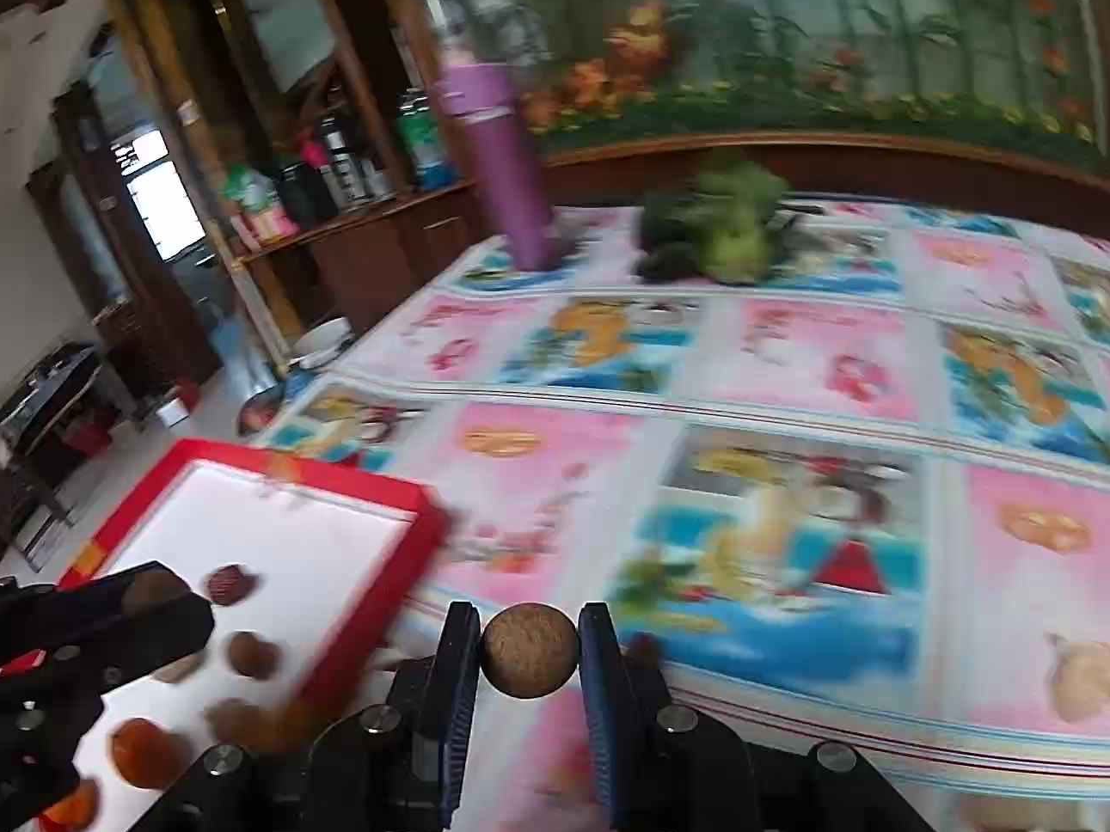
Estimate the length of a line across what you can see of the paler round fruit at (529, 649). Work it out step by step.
True span ≈ 2.1 cm
Edge pixels: (529, 602), (529, 699)
Apparent span = 699 − 602 = 97 px
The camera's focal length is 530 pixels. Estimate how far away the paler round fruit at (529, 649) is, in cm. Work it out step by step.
Distance = focal length × true span ÷ apparent span = 530 × 2.1 ÷ 97 = 11.5 cm
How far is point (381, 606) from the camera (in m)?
0.215
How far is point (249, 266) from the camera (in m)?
1.783
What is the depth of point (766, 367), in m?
0.280
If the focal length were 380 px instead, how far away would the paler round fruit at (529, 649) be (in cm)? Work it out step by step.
Distance = focal length × true span ÷ apparent span = 380 × 2.1 ÷ 97 = 8.2 cm
